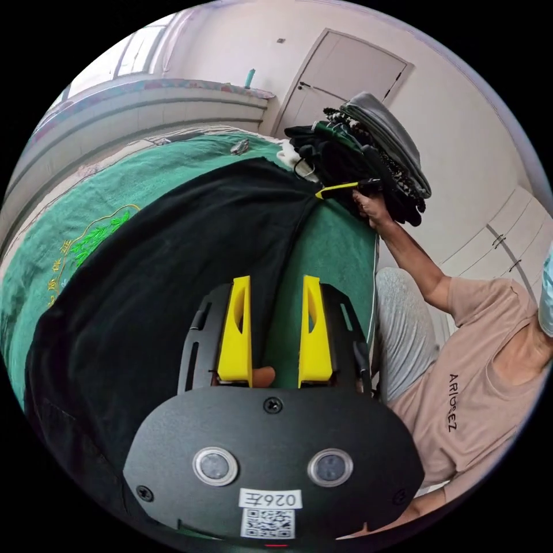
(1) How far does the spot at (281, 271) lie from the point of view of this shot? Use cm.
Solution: 24.6 cm.
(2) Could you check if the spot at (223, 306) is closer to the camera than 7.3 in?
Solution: Yes.
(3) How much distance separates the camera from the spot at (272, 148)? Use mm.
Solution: 558 mm.
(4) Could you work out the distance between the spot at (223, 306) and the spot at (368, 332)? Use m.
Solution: 0.260 m.
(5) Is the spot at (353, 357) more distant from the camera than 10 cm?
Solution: No.
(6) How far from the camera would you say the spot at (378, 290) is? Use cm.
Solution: 31.1 cm.
